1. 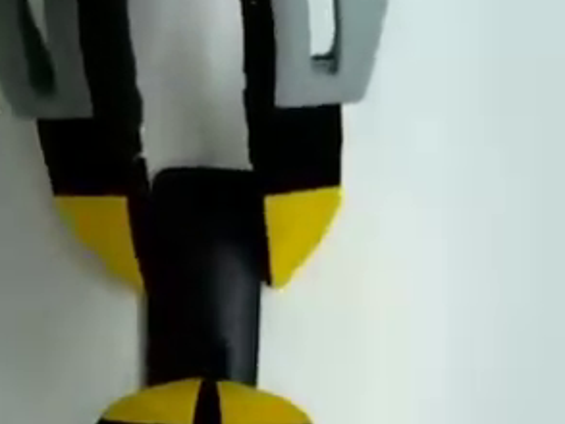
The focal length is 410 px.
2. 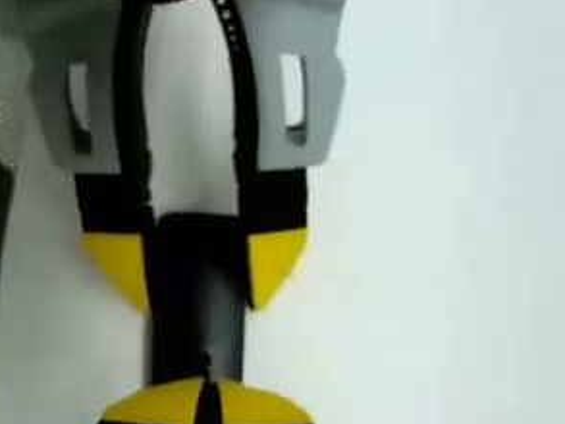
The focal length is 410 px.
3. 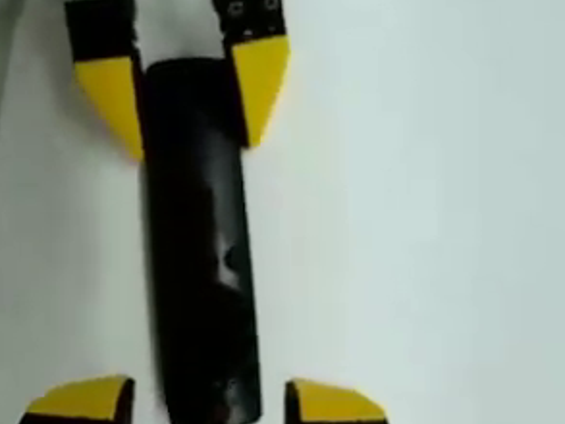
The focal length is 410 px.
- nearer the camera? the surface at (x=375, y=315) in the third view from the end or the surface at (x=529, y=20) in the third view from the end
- the surface at (x=375, y=315) in the third view from the end
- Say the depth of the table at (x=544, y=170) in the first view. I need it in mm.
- about 168mm
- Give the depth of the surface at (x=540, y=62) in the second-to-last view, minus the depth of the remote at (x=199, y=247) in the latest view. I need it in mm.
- 86mm
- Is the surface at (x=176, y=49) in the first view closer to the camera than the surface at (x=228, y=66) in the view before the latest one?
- yes
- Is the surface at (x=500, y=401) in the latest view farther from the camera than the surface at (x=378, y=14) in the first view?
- yes
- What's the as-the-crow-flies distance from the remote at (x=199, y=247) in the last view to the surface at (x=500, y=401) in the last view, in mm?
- about 181mm
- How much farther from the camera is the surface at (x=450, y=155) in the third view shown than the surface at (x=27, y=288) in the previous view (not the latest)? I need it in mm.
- 34mm
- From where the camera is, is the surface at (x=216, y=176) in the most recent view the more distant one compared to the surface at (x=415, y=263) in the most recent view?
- no
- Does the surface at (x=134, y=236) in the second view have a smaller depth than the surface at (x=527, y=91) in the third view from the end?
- yes
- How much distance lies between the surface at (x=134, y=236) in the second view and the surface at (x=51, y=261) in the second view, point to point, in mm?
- about 64mm
